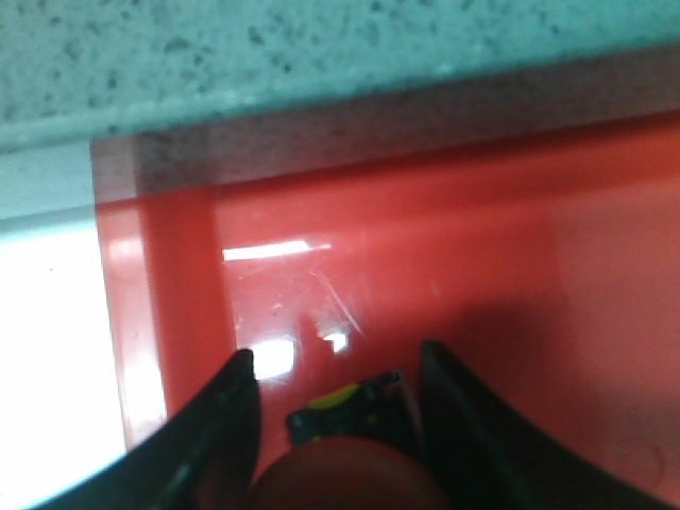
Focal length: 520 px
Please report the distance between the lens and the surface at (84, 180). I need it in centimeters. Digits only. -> 10.7
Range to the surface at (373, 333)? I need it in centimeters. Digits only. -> 16.7
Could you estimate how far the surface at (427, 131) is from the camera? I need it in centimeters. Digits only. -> 10.9
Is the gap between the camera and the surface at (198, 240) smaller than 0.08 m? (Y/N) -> N
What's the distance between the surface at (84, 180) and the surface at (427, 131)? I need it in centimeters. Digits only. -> 7.1
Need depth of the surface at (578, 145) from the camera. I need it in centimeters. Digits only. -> 16.8
